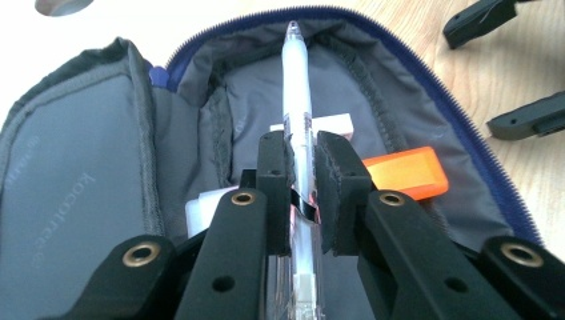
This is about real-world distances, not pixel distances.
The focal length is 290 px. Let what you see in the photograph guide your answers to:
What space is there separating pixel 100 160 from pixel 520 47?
0.921ft

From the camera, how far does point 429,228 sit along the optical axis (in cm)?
6.4

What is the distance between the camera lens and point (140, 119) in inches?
5.27

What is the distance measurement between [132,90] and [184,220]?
2.73 inches

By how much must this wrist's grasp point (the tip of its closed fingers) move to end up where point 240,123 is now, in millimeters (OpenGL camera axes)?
(-35, 24, -62)

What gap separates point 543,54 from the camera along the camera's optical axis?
0.21m

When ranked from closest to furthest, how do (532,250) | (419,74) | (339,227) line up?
(532,250)
(339,227)
(419,74)

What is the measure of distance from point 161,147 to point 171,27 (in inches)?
5.11

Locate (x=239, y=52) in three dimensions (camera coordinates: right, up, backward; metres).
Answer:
(-0.027, 0.068, -0.181)

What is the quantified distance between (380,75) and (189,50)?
11.1 cm

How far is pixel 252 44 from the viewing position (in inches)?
7.04

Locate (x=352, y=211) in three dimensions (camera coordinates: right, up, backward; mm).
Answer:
(20, -14, -82)

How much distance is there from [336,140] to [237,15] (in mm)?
173

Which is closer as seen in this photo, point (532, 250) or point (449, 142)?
point (532, 250)

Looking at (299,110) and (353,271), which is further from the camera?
(353,271)

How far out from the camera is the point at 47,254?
12.5 centimetres

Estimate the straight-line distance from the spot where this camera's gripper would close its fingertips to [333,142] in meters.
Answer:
0.02

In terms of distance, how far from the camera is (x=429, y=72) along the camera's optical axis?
15.3cm

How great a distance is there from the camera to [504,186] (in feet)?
0.43

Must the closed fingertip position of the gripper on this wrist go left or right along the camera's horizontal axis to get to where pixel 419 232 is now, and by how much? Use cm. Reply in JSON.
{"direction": "right", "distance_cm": 2.0}

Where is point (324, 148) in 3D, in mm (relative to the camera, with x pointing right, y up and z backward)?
(14, 4, -97)

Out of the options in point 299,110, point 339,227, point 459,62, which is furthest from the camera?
point 459,62

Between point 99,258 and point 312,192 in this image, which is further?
point 99,258

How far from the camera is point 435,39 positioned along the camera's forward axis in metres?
0.21

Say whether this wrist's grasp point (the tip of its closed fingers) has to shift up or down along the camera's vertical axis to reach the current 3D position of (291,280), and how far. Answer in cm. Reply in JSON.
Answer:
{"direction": "down", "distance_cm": 3.4}

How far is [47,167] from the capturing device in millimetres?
140

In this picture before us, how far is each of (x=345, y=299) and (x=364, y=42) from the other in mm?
137
